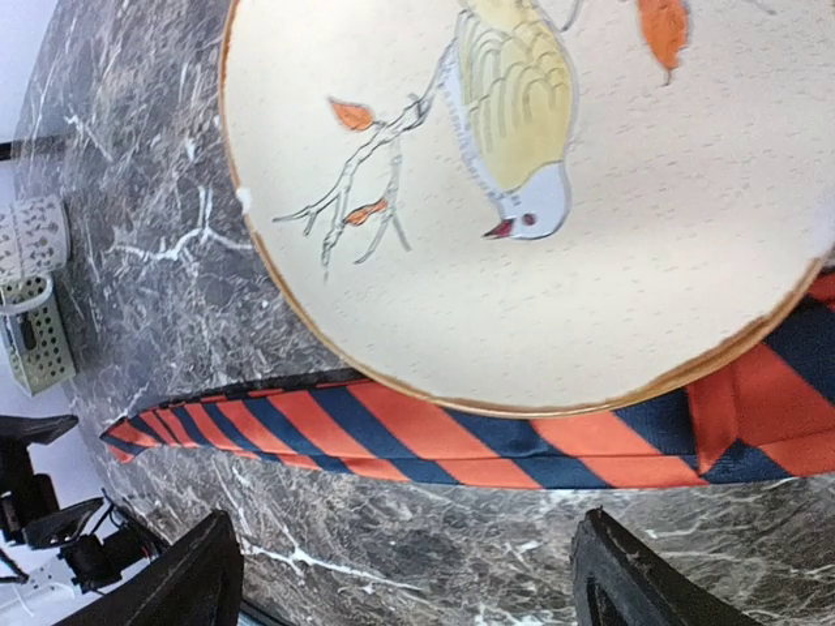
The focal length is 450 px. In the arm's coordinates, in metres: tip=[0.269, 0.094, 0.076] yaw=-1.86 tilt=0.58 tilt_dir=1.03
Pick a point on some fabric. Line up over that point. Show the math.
Fabric: pixel (754, 420)
Going straight down, the gripper lands at: (500, 430)
Error right in the picture: about 0.074 m
Error up in the picture: about 0.025 m
Picture right, in the arm's axes = (cos(yaw), sin(yaw)) = (cos(-1.86), sin(-1.86)) = (-0.285, -0.958)
Picture up, in the arm's axes = (-sin(yaw), cos(yaw)) = (0.958, -0.285)
Move = error right * picture right + error up * picture up = 0.074 * (-0.285, -0.958) + 0.025 * (0.958, -0.285) = (0.003, -0.078) m
New position = tip + move = (0.269, 0.094) + (0.003, -0.078) = (0.272, 0.016) m
Distance to move = sqrt(0.003^2 + (-0.078)^2) = 0.078 m
Lined up to begin with (within 0.02 m)? 0.078 >= 0.02, so no
